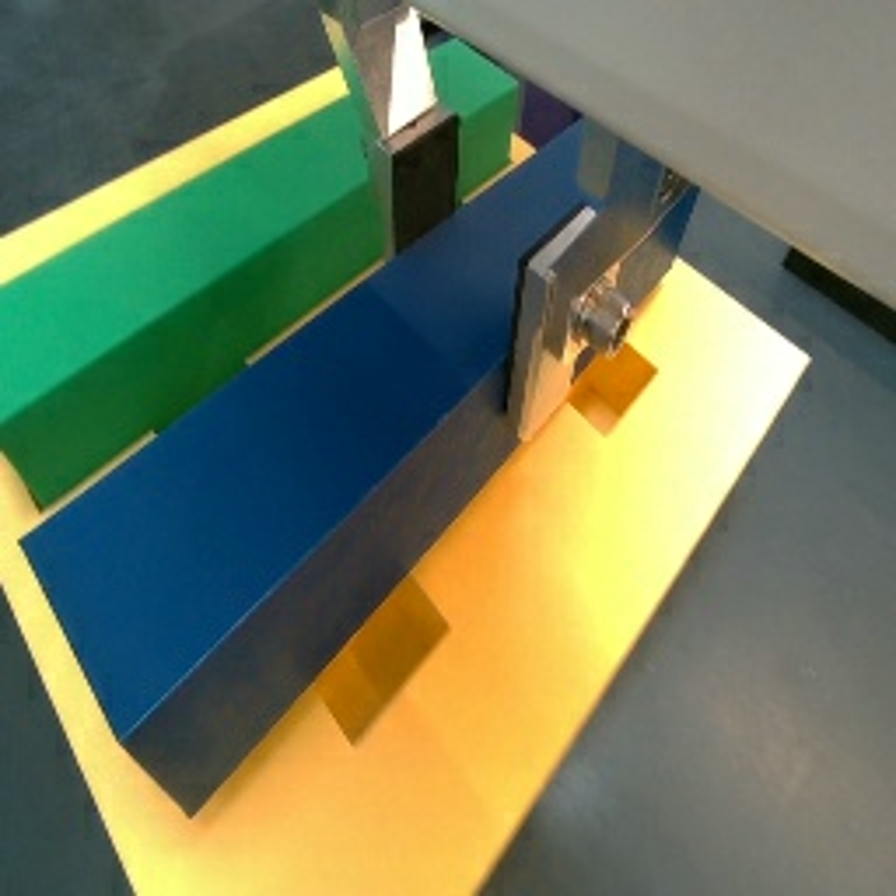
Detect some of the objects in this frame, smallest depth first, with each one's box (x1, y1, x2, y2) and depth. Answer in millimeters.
- yellow board: [0, 262, 805, 896], 127 mm
- green rectangular block: [0, 42, 518, 504], 145 mm
- yellow board: [0, 70, 346, 284], 197 mm

